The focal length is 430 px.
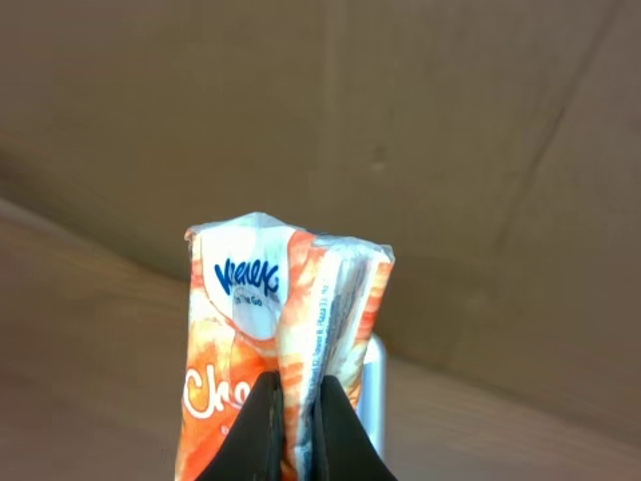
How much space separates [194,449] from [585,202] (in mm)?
269

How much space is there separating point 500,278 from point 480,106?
14.3cm

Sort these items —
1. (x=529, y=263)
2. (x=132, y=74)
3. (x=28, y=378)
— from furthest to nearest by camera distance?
1. (x=28, y=378)
2. (x=132, y=74)
3. (x=529, y=263)

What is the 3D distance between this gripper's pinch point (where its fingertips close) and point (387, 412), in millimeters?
342

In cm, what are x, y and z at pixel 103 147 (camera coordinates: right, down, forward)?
(-21.9, -9.4, 42.7)

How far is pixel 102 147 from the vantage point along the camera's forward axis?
0.43 m

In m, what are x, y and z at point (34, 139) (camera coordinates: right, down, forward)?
(-0.319, -0.112, 0.467)

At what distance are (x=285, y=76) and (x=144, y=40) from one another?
0.12 m

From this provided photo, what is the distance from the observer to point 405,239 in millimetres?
353

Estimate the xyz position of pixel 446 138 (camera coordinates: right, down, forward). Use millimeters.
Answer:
(81, -66, 282)

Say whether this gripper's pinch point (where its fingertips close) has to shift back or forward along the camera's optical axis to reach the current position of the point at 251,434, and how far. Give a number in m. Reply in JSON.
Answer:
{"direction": "back", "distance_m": 0.029}

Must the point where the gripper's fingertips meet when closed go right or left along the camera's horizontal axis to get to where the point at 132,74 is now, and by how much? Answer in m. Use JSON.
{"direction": "left", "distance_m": 0.150}

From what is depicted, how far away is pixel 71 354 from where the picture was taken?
1.457 feet

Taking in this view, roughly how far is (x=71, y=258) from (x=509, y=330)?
51.0 cm

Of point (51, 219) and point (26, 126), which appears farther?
point (51, 219)

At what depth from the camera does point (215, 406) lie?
105 mm

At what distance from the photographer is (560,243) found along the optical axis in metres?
0.30

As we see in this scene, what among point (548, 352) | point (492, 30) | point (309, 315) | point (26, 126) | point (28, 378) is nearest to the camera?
point (309, 315)

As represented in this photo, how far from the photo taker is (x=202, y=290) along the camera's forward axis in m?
0.10

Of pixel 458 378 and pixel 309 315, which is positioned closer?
pixel 309 315

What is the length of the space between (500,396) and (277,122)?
0.33 metres

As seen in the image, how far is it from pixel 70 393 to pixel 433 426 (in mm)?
349

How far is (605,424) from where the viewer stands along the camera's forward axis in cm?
40.0

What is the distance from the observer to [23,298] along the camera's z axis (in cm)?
49.5

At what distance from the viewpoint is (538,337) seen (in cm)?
36.6

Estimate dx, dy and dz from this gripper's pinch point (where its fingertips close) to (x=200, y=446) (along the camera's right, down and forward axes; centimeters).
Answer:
(-2.6, 1.7, 1.2)
